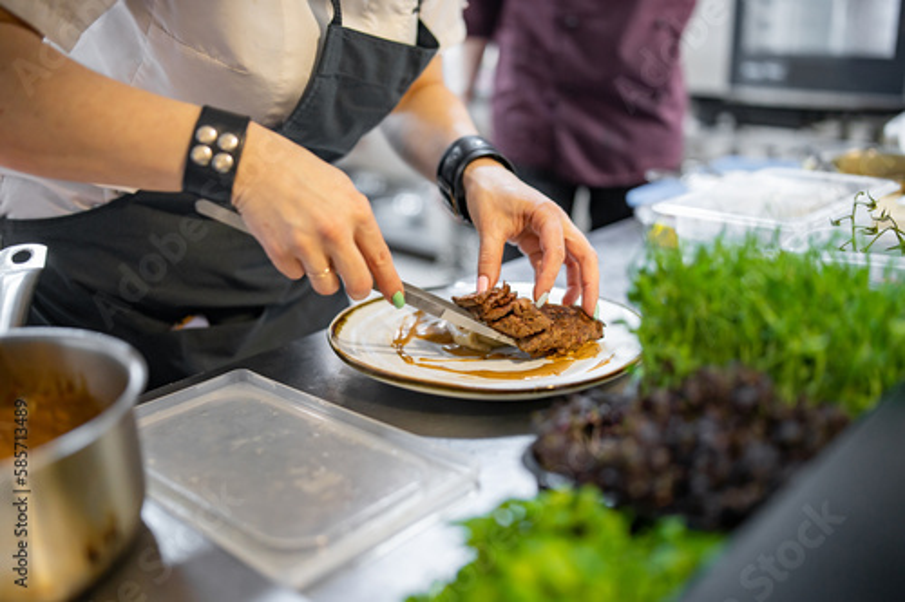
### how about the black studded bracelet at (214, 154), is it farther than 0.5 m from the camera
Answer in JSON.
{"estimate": true}

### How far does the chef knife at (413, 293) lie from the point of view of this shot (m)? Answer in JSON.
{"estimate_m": 1.083}

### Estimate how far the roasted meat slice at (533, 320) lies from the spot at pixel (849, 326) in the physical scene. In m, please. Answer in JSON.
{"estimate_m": 0.331}

